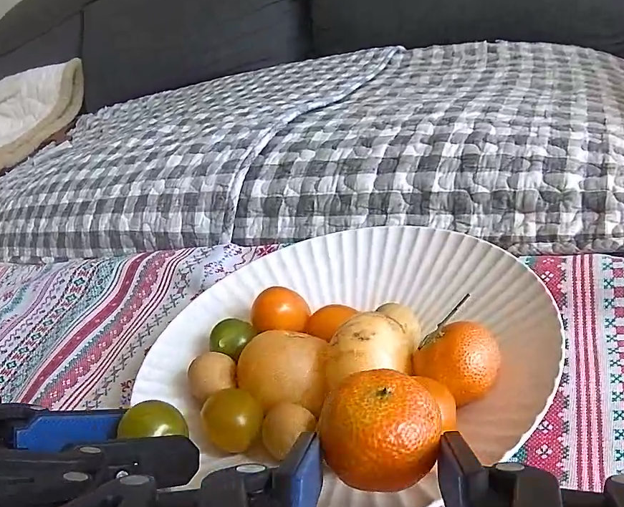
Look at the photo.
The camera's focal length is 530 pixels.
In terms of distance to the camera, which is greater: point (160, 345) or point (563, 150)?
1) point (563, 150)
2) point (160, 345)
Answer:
1
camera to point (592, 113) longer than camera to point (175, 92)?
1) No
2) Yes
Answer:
1
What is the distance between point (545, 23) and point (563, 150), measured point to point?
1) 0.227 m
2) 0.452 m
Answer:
2
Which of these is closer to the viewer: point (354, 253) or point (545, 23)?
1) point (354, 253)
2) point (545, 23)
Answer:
1
